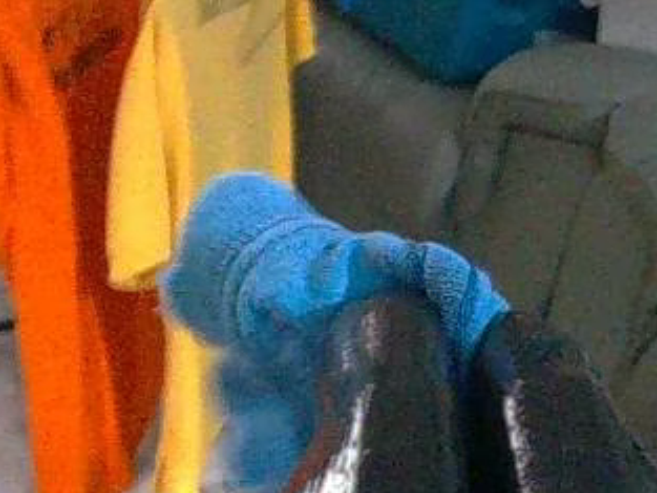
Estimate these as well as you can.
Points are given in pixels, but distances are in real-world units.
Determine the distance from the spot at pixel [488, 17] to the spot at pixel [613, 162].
Roughly 0.322 meters.

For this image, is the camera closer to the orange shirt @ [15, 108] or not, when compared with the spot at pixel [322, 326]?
Nope.

